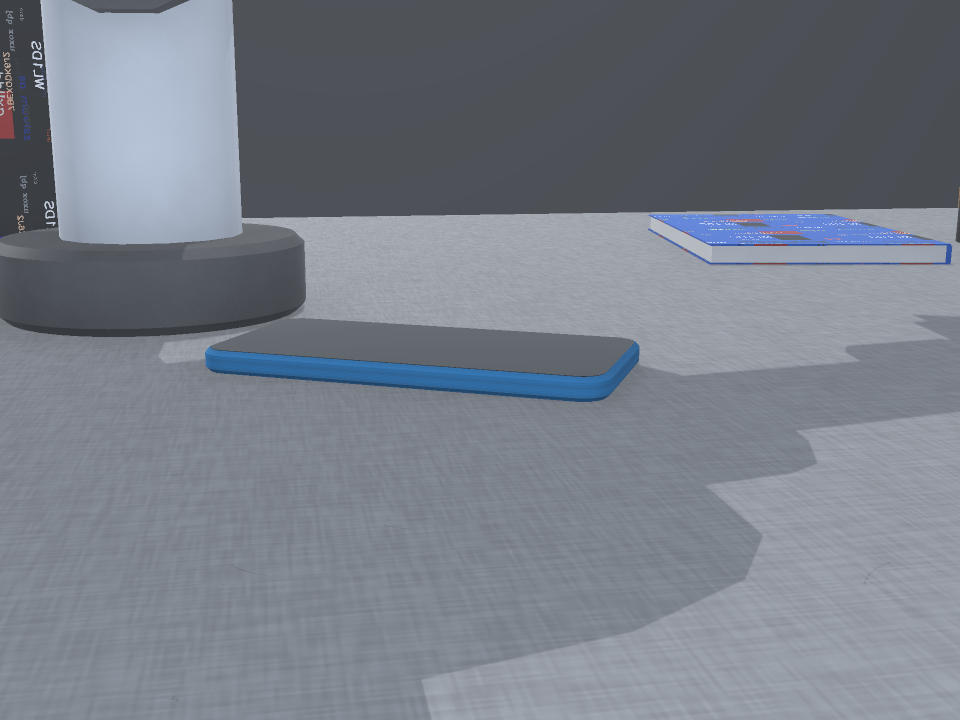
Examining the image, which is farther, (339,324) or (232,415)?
(339,324)

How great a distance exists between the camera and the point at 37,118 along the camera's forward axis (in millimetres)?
634

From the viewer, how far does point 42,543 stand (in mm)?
230

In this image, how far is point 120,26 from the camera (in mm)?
447

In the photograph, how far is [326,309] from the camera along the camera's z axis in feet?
1.69

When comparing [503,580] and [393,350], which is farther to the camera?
[393,350]

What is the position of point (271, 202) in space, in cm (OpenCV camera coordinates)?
(-21.7, -16.4, 114.8)

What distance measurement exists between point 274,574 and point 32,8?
51.9cm

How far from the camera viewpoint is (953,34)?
1250 millimetres

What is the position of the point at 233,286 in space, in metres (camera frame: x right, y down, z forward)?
(-0.102, -0.031, 0.459)

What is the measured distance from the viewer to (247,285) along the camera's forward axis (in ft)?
1.52

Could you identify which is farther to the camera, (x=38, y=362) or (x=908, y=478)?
(x=38, y=362)

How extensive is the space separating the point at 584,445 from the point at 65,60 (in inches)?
11.50

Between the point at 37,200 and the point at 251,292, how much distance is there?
0.24m

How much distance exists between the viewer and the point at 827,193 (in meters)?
1.26

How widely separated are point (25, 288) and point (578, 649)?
1.124ft

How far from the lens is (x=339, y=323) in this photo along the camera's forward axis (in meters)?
0.43
